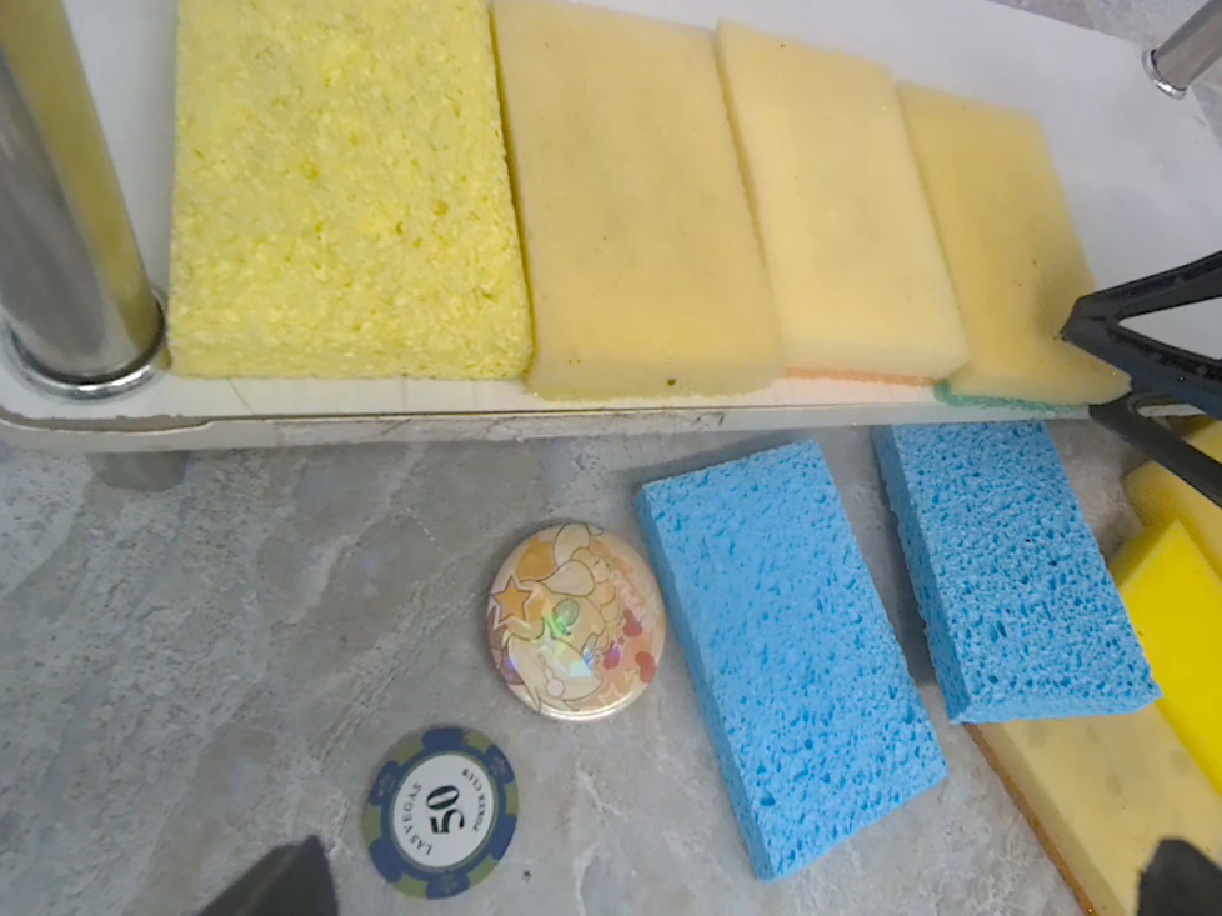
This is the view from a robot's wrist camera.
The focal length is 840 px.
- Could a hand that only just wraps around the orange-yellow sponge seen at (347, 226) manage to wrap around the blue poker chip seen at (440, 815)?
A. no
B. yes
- B
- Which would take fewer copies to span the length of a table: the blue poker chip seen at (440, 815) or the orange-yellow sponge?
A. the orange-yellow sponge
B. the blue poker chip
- A
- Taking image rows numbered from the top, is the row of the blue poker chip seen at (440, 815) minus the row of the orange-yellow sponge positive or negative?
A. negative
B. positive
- B
